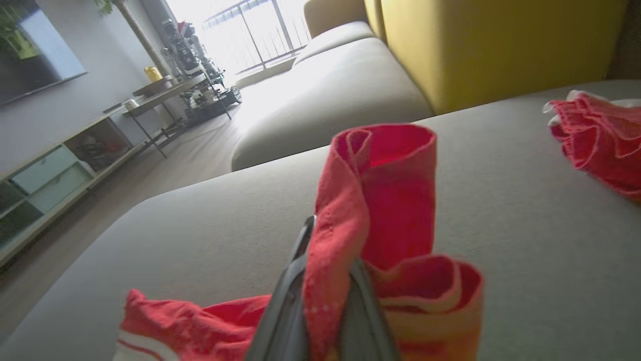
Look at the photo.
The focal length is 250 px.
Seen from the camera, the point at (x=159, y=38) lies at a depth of 3.192 m.
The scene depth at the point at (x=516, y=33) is 0.422 m.
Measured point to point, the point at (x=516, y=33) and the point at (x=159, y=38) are 4.178 m apart.
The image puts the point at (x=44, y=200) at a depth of 1.610 m.
